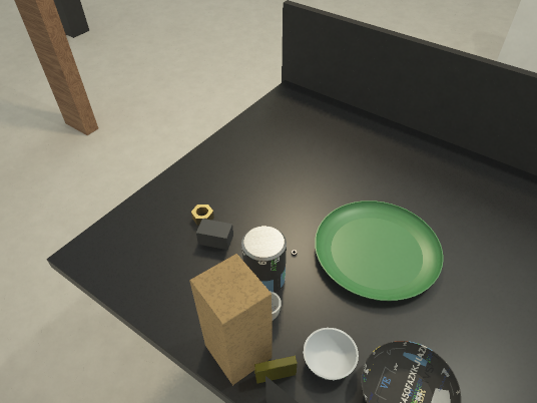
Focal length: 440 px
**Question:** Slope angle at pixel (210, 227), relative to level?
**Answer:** about 0°

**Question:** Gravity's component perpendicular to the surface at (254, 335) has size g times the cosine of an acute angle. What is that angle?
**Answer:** about 90°

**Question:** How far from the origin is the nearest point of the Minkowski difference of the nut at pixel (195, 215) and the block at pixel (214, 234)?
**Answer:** about 0.013 m

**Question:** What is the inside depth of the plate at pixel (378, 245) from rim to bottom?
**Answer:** about 0.017 m

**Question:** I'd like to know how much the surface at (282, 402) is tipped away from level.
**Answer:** about 90°

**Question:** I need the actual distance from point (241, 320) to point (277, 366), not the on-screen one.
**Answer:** about 0.135 m

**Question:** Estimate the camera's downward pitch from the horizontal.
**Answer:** about 45°

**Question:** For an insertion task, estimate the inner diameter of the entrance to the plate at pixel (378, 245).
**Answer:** about 0.236 m

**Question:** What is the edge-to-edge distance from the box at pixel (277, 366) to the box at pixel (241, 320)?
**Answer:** about 0.008 m

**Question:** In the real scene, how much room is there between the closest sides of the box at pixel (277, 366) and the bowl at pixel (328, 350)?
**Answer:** about 0.014 m

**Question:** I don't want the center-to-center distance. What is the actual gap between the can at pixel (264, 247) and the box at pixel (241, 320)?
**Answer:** about 0.055 m

